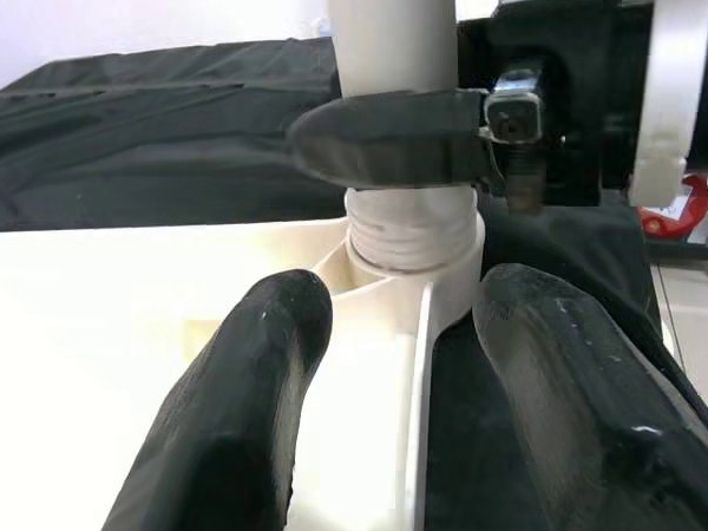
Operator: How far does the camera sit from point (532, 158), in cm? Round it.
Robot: The depth is 11 centimetres.
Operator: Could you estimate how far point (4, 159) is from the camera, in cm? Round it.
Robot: Estimated at 36 centimetres.
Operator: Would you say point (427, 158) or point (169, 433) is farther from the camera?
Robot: That would be point (427, 158).
